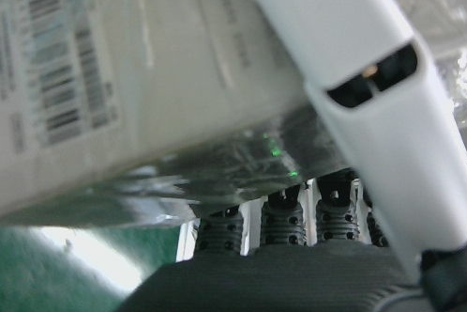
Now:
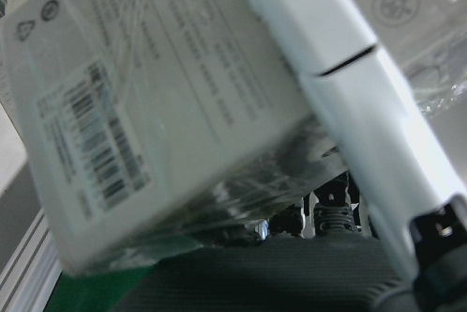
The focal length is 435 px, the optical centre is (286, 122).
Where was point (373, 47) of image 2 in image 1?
moved
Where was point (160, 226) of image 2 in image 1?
on the gripper
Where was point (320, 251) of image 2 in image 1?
on the gripper
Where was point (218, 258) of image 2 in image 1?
on the gripper
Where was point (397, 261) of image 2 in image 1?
on the gripper
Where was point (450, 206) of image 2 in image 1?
on the gripper
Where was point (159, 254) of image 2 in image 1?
on the gripper
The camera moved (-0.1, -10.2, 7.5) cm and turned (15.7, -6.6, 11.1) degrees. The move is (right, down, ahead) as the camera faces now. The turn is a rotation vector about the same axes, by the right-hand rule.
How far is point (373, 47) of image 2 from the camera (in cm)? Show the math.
In image 1: it moved, so can't triangulate
Depth ≈ 7.2 cm
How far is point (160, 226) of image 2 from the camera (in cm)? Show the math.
In image 1: it moves with the camera, so can't triangulate
Depth ≈ 9.6 cm
